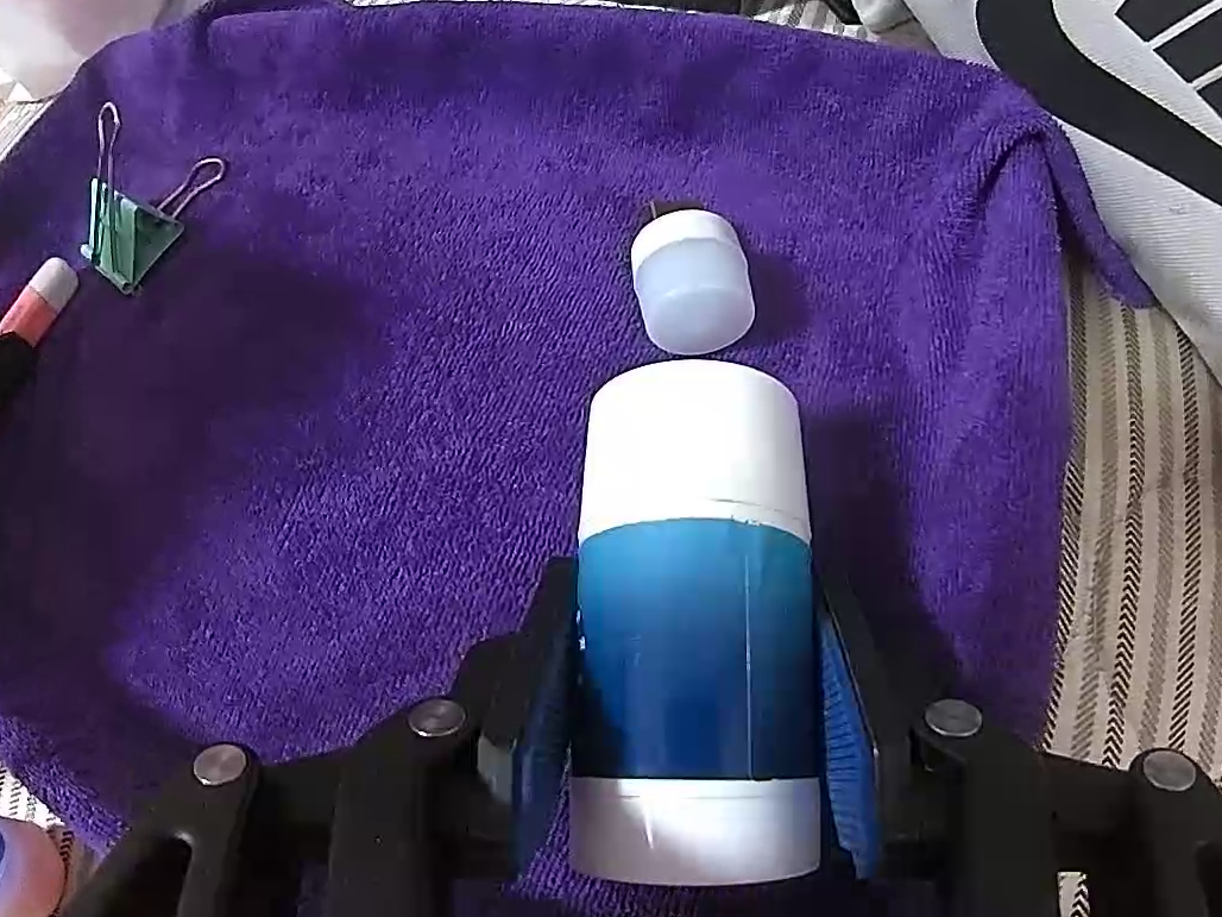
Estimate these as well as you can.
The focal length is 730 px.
Input: How wide is the blue-and-white bottle, for grasping purposes? Measure in centimetres. Number only.
Output: 3.3
Input: Determine whether the blue-and-white bottle or the small white cap is closer to the camera.
Output: blue-and-white bottle
